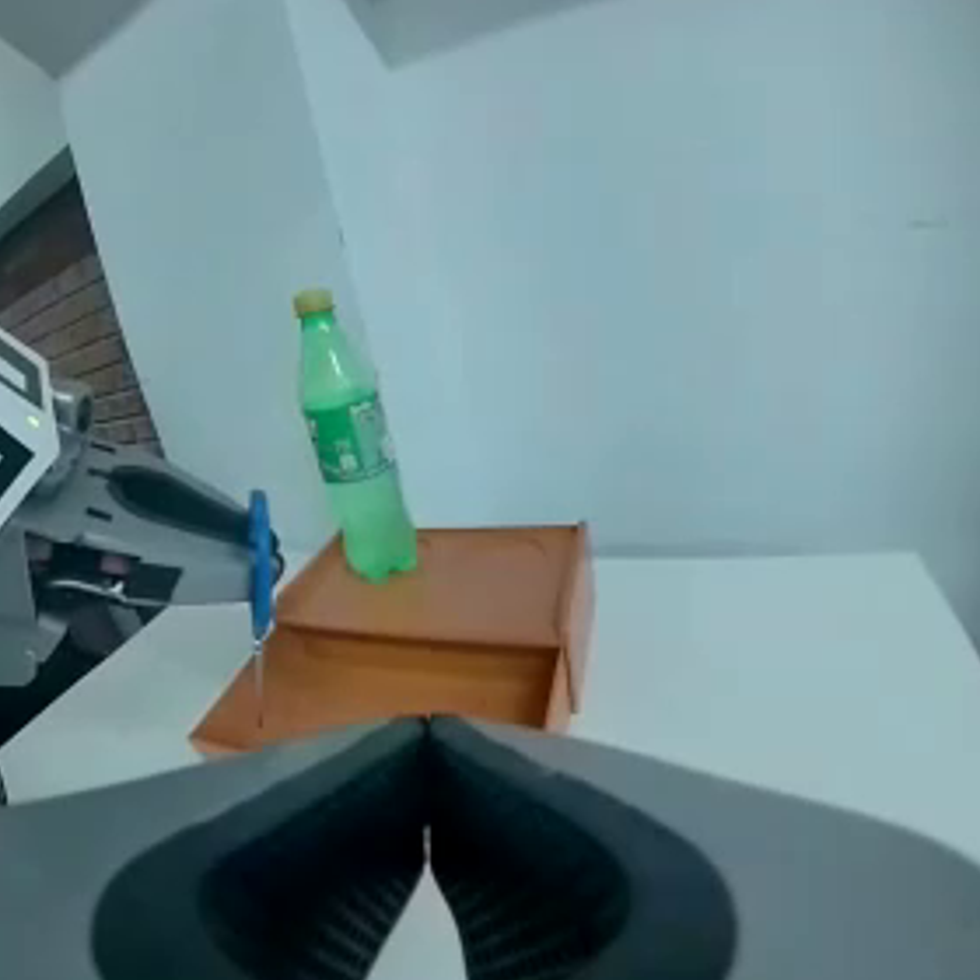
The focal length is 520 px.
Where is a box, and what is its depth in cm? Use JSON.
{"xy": [481, 631], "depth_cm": 35.2}
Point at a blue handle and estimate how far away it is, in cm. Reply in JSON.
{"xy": [257, 526], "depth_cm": 25.6}
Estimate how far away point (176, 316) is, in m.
0.613
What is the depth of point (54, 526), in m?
0.170
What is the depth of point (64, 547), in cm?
18.7
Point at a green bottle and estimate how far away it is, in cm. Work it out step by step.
Position in the image: (341, 400)
Edges: (313, 293), (385, 574)
Span in pixels = sqrt((385 - 313)^2 + (574 - 293)^2) = 290 px
Real span: about 23.2 cm
Depth = focal length * real span / span in pixels = 520 * 23.2 / 290 = 41.6 cm
